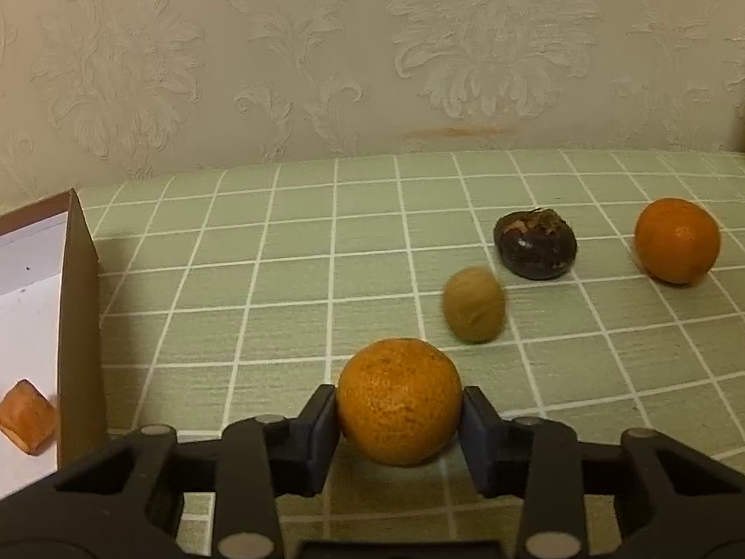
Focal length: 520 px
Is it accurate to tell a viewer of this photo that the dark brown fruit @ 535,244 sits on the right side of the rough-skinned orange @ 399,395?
yes
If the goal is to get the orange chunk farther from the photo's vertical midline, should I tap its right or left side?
right
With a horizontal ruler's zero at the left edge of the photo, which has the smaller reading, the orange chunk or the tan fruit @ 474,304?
the orange chunk
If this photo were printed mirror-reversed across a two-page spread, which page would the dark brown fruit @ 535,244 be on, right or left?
left
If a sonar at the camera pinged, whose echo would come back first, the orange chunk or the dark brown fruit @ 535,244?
the orange chunk
